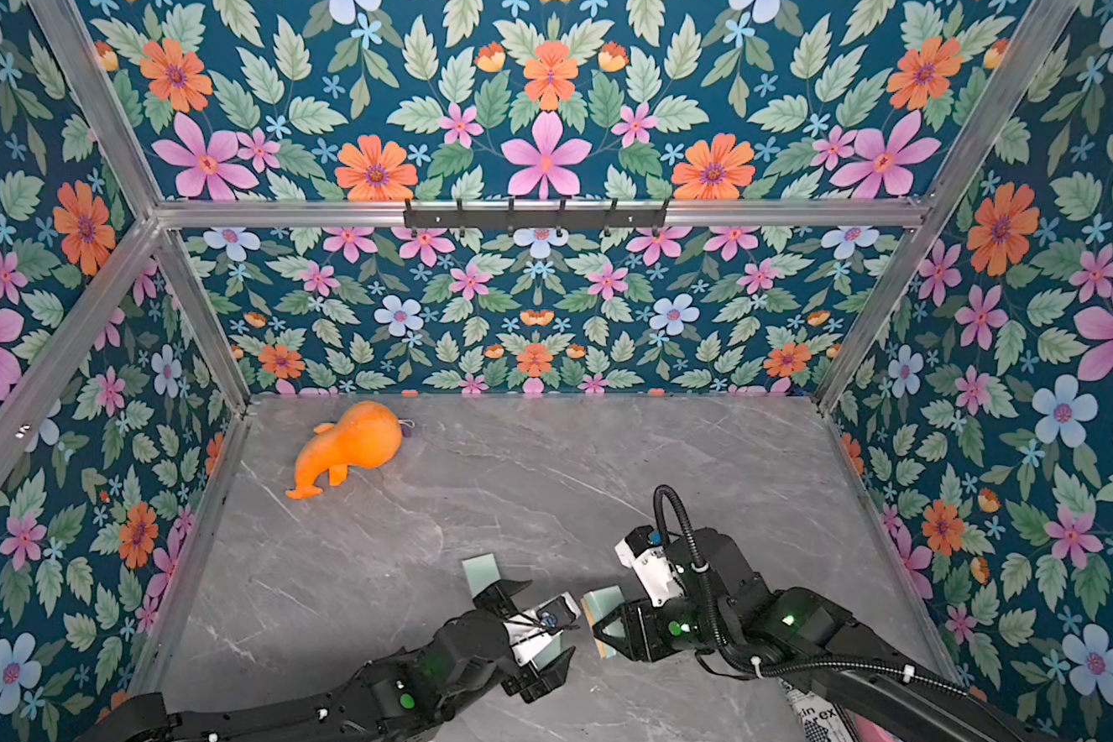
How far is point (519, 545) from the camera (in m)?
1.024
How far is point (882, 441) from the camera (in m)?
1.106
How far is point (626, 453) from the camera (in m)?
1.146
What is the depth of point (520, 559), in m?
1.005
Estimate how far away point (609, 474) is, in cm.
111.2
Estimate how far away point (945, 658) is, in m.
0.948
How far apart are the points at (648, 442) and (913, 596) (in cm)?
49.9
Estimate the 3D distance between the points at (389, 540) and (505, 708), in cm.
33.1
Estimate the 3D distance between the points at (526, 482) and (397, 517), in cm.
23.7
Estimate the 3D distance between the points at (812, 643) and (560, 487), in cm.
59.1
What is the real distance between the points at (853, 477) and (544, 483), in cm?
59.7
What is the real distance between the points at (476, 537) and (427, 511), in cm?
10.0
